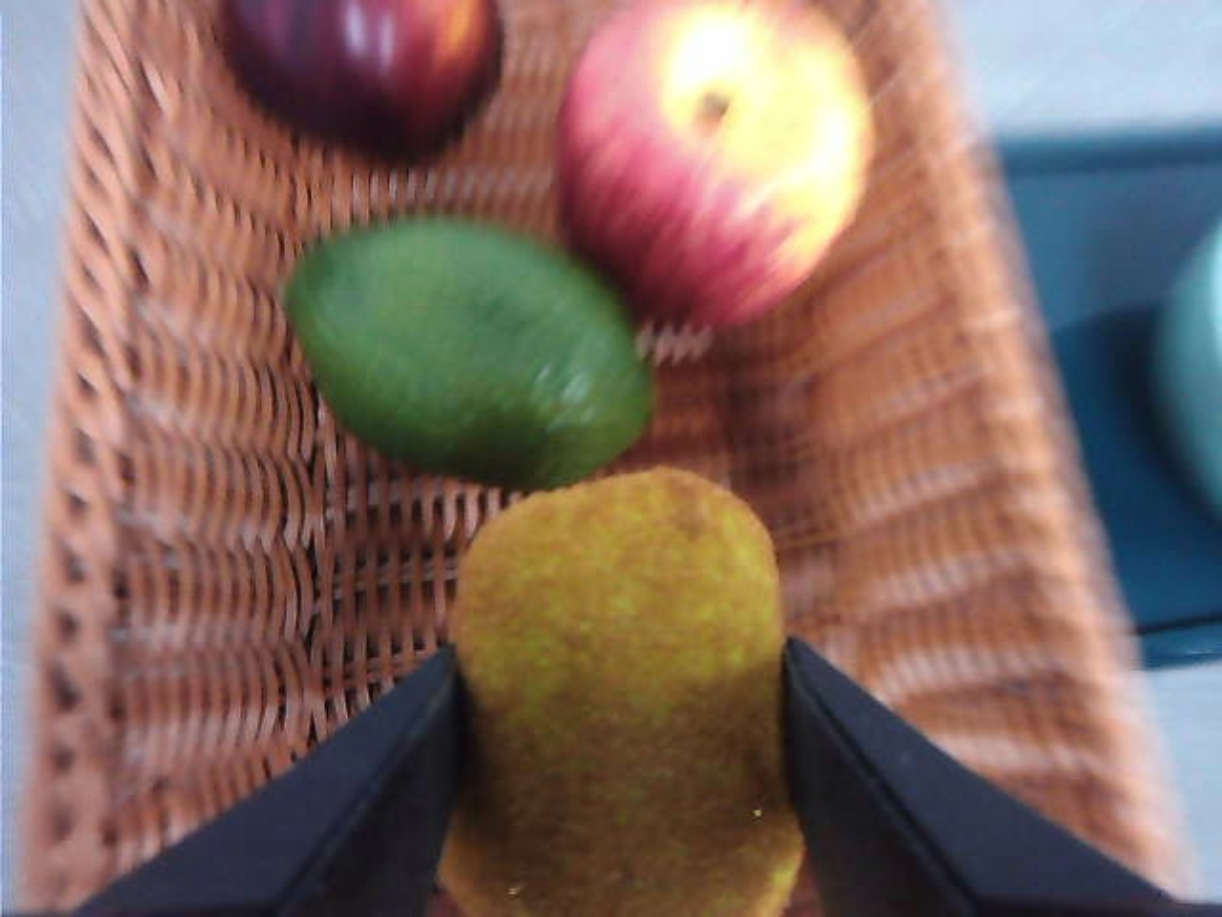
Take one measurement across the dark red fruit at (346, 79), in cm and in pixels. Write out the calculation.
Actual size ≈ 6.2 cm
Opposite edges: (241, 79), (497, 79)
Size in the image = 497 - 241 = 256 px
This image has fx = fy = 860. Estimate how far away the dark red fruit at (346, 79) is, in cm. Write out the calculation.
Distance = focal length * actual size / size in the image = 860 * 6.2 / 256 = 20.8 cm
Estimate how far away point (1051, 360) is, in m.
0.255
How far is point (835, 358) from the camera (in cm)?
22.8
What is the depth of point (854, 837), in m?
0.092
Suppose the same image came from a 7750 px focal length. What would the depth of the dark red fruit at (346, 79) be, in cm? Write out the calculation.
Distance = focal length * actual size / size in the image = 7750 * 6.2 / 256 = 187.7 cm
